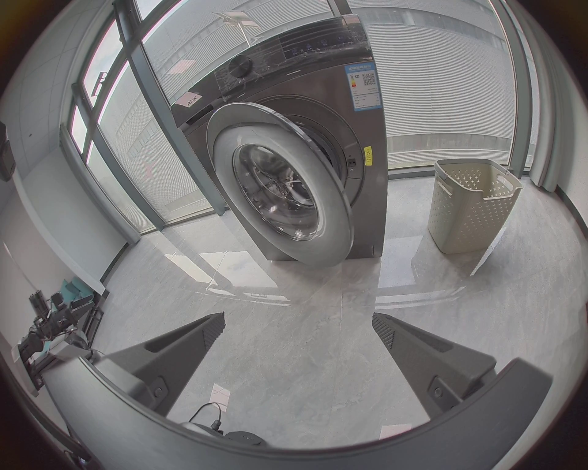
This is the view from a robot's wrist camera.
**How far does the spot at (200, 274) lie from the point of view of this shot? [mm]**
approximately 1008 mm

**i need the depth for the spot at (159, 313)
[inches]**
approximately 33.8 in

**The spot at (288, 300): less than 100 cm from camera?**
yep

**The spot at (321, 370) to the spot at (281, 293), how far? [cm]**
approximately 37.3 cm

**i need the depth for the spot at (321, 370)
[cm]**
approximately 44.1 cm

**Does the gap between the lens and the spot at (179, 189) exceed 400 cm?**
nope

